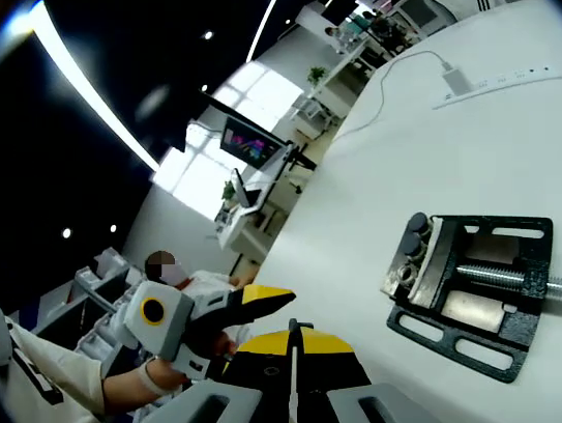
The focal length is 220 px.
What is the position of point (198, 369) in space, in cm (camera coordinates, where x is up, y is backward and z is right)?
(-14.5, -15.5, -8.0)

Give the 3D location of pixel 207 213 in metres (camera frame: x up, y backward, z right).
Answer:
(-0.021, -4.349, -1.513)

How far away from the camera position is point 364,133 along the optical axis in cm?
53.9

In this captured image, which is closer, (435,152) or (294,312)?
(435,152)

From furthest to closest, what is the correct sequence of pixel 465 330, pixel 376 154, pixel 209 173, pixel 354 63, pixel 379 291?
pixel 209 173, pixel 354 63, pixel 376 154, pixel 379 291, pixel 465 330

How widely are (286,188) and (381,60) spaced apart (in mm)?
2867

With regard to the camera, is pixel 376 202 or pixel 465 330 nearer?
pixel 465 330

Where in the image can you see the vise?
(477,314)

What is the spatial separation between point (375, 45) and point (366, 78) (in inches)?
29.02

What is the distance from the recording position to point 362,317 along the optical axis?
0.736ft

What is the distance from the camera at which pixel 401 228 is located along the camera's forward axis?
0.834 ft

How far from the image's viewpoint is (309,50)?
14.294 ft

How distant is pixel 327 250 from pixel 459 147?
0.28m

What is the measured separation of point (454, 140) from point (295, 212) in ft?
1.64

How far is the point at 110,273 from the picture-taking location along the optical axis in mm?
2191

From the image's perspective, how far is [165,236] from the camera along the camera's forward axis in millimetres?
4037

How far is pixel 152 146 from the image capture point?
325.7cm

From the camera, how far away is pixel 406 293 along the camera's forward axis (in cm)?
16.2
